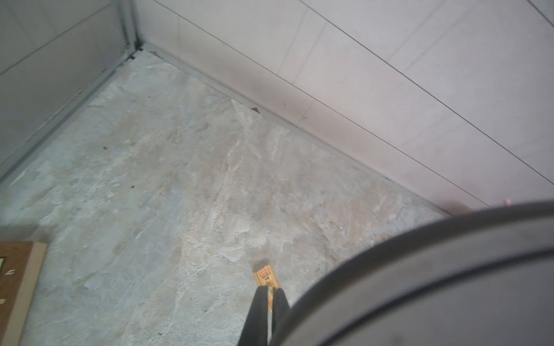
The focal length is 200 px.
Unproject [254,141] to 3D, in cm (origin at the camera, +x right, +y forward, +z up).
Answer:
(-5.1, 41.9, 6.2)

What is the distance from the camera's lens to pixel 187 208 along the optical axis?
310 mm

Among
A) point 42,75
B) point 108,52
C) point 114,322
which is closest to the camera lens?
point 114,322

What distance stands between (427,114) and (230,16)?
421mm

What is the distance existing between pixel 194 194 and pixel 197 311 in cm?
16.3

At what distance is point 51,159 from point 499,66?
68.3 cm

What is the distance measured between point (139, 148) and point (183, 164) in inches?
2.84

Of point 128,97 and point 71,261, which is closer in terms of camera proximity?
point 71,261

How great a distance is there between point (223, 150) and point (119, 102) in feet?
0.625

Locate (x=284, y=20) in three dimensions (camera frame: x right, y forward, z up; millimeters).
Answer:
(10, 349, 244)

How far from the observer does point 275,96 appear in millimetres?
467

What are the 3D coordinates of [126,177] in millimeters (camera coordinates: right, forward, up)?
(-234, 291, -6)

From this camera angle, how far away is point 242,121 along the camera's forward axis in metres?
0.427

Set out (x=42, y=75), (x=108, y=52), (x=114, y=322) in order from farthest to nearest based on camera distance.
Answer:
(x=108, y=52) → (x=42, y=75) → (x=114, y=322)

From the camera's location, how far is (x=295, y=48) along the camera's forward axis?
379mm

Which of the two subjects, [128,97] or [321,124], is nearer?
[128,97]

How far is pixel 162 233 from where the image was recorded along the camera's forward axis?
0.280 metres

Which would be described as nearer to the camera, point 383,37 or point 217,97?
point 383,37

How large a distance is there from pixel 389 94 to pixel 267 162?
0.273 metres

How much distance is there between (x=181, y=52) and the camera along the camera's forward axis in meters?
0.433

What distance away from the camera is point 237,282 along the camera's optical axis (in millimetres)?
296

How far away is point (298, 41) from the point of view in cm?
36.8

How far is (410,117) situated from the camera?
43.4 cm
